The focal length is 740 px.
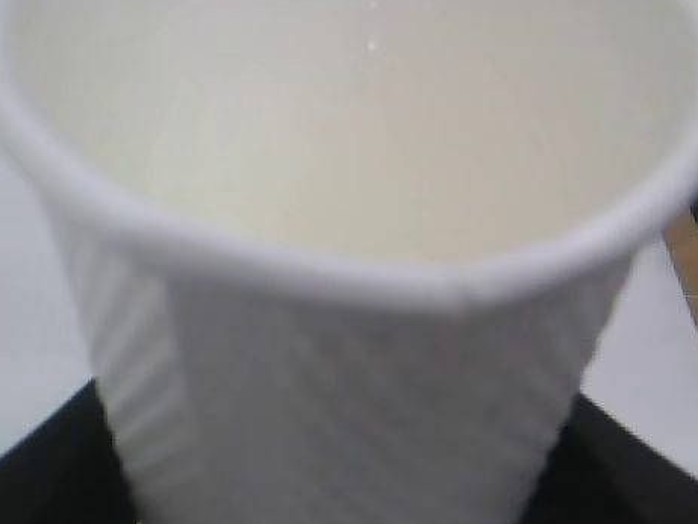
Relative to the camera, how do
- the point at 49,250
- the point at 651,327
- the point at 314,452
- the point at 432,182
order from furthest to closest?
the point at 49,250
the point at 651,327
the point at 432,182
the point at 314,452

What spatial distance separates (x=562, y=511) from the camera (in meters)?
0.100

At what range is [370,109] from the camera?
119mm

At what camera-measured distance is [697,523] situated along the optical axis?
0.258ft

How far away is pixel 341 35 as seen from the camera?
11.3 centimetres

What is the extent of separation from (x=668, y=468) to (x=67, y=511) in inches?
2.79

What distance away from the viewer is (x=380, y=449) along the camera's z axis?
69 millimetres

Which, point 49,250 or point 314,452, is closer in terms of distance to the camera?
point 314,452

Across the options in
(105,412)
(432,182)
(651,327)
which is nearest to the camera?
(105,412)

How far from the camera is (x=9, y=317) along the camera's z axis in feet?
1.195

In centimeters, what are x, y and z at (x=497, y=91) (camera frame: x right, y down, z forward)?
(2.2, -2.5, 10.8)

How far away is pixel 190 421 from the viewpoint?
0.232ft

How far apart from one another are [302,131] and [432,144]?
0.84 inches

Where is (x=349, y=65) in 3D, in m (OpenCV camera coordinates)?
(0.000, -0.031, 0.116)

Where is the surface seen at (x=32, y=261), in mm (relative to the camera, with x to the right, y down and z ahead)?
(-171, 0, 398)

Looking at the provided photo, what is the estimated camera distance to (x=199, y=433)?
0.234 ft

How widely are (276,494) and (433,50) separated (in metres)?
0.069

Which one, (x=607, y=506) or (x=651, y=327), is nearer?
(x=607, y=506)

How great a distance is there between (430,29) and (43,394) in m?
0.275

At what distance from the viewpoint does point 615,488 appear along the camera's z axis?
0.284 ft

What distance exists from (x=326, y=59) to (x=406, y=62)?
0.041 ft

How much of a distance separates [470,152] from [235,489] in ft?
0.209

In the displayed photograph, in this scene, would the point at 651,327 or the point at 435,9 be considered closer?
the point at 435,9
